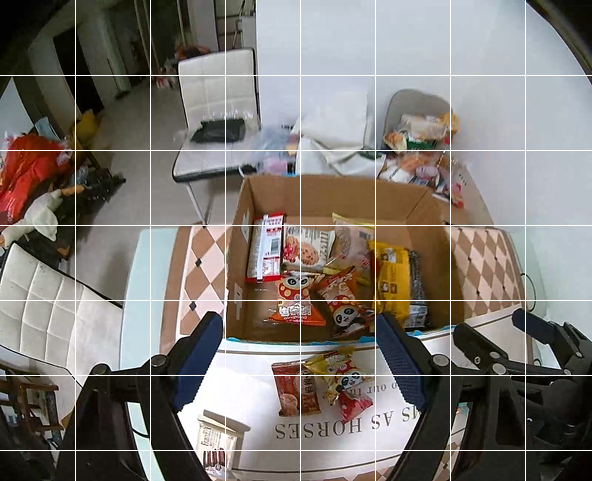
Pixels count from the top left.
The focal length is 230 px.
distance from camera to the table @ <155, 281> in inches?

approximately 14.8 in

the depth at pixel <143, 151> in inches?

approximately 62.1 in

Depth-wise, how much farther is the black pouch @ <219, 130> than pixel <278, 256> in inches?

approximately 23.2 in

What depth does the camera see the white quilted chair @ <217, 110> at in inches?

approximately 38.4 in

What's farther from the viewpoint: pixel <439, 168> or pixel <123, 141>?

pixel <123, 141>

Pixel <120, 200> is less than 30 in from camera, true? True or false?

false

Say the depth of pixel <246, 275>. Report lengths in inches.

approximately 14.3 in

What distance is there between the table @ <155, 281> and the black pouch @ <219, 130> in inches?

approximately 34.7 in

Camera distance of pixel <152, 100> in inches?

approximately 81.5 in

